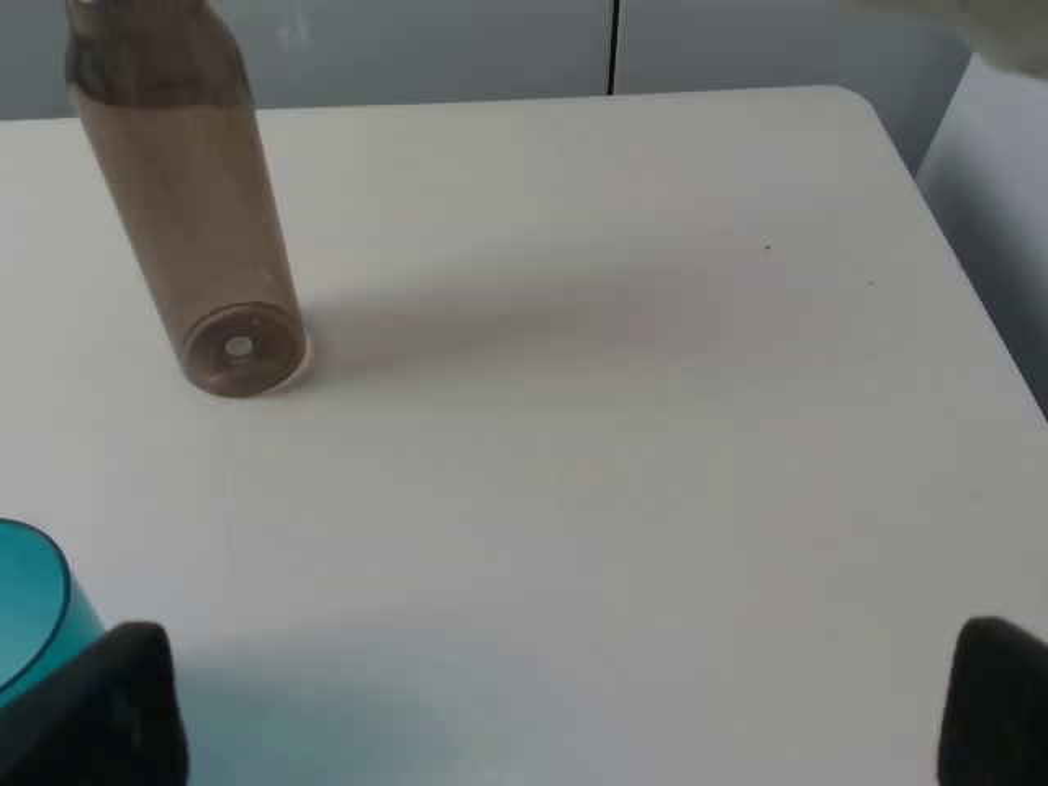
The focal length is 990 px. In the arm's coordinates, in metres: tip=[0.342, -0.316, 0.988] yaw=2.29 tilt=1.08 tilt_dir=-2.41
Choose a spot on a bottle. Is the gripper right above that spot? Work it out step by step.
Bottle: at (189, 195)
Where the gripper would land: below the image
Error right in the image ~ -0.127 m
Error up in the image ~ 0.253 m
Image right, in the arm's axes = (cos(yaw), sin(yaw)) = (cos(2.29), sin(2.29)) = (-0.659, 0.752)
Image up, in the arm's axes = (-sin(yaw), cos(yaw)) = (-0.752, -0.659)
Move = error right * image right + error up * image up = -0.127 * (-0.659, 0.752) + 0.253 * (-0.752, -0.659) = (-0.107, -0.262) m
Target = tip + move = (0.342, -0.316) + (-0.107, -0.262) = (0.235, -0.578) m
Distance to move = sqrt((-0.107)**2 + (-0.262)**2) = 0.283 m
Lined up (within 0.02 m)? 0.283 >= 0.02, so no
